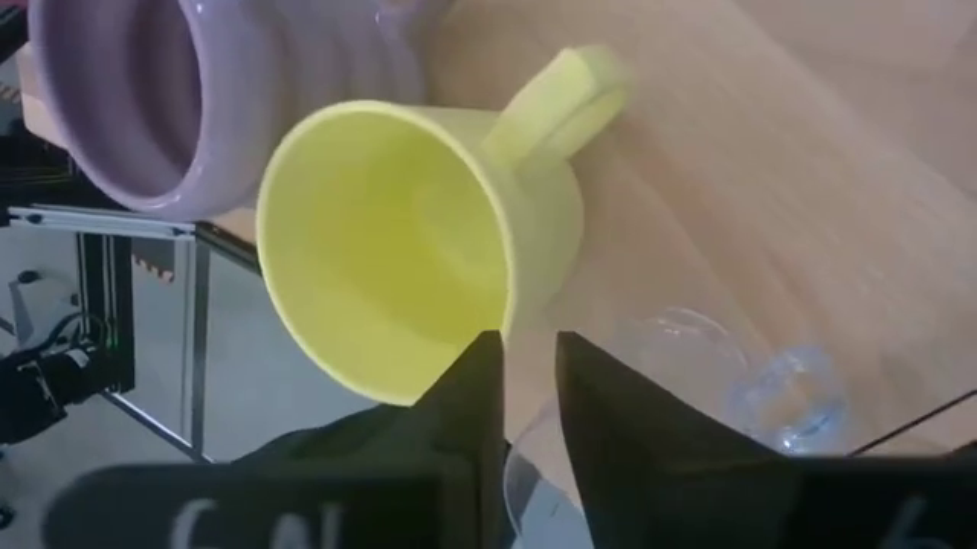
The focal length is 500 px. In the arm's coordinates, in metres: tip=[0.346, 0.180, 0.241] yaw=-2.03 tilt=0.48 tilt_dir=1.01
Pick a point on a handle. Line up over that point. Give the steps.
Handle: pixel (562, 96)
Where the gripper would land: (635, 249)
Error right in the image ≈ -0.007 m
Error up in the image ≈ 0.055 m
Image right, in the arm's axes = (cos(yaw), sin(yaw)) = (cos(-2.03), sin(-2.03)) = (-0.443, -0.896)
Image up, in the arm's axes = (-sin(yaw), cos(yaw)) = (0.896, -0.443)
Move = error right × image right + error up × image up = -0.007 × (-0.443, -0.896) + 0.055 × (0.896, -0.443) = (0.052, -0.018) m
Goal = tip + move = (0.346, 0.180) + (0.052, -0.018) = (0.398, 0.162) m
Distance to move = √(0.052² + (-0.018)²) = 0.055 m
Lined up to begin with (within 0.02 m)? 0.055 ≥ 0.02, so no
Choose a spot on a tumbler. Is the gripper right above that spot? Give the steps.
Tumbler: pixel (733, 382)
Where the gripper would land: (635, 249)
Error right in the image ≈ 0.042 m
Error up in the image ≈ -0.049 m
Image right, in the arm's axes = (cos(yaw), sin(yaw)) = (cos(-2.03), sin(-2.03)) = (-0.443, -0.896)
Image up, in the arm's axes = (-sin(yaw), cos(yaw)) = (0.896, -0.443)
Move = error right × image right + error up × image up = 0.042 × (-0.443, -0.896) + (-0.049) × (0.896, -0.443) = (-0.063, -0.016) m
Goal = tip + move = (0.346, 0.180) + (-0.063, -0.016) = (0.283, 0.164) m
Distance to move = √((-0.063)² + (-0.016)²) = 0.065 m
Lined up (within 0.02 m)? 0.065 ≥ 0.02, so no
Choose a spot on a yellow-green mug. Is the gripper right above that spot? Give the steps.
Yellow-green mug: pixel (397, 229)
Where the gripper would land: (635, 249)
Error right in the image ≈ -0.082 m
Error up in the image ≈ 0.008 m
Image right, in the arm's axes = (cos(yaw), sin(yaw)) = (cos(-2.03), sin(-2.03)) = (-0.443, -0.896)
Image up, in the arm's axes = (-sin(yaw), cos(yaw)) = (0.896, -0.443)
Move = error right × image right + error up × image up = -0.082 × (-0.443, -0.896) + 0.008 × (0.896, -0.443) = (0.043, 0.070) m
Goal = tip + move = (0.346, 0.180) + (0.043, 0.070) = (0.389, 0.250) m
Distance to move = √(0.043² + 0.070²) = 0.082 m
Lined up (within 0.02 m)? 0.082 ≥ 0.02, so no
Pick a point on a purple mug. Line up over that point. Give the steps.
Purple mug: pixel (138, 92)
Where the gripper would land: (635, 249)
Error right in the image ≈ -0.144 m
Error up in the image ≈ 0.059 m
Image right, in the arm's axes = (cos(yaw), sin(yaw)) = (cos(-2.03), sin(-2.03)) = (-0.443, -0.896)
Image up, in the arm's axes = (-sin(yaw), cos(yaw)) = (0.896, -0.443)
Move = error right × image right + error up × image up = -0.144 × (-0.443, -0.896) + 0.059 × (0.896, -0.443) = (0.117, 0.103) m
Goal = tip + move = (0.346, 0.180) + (0.117, 0.103) = (0.463, 0.283) m
Distance to move = √(0.117² + 0.103²) = 0.156 m
Lined up to begin with (within 0.02 m)? 0.156 ≥ 0.02, so no
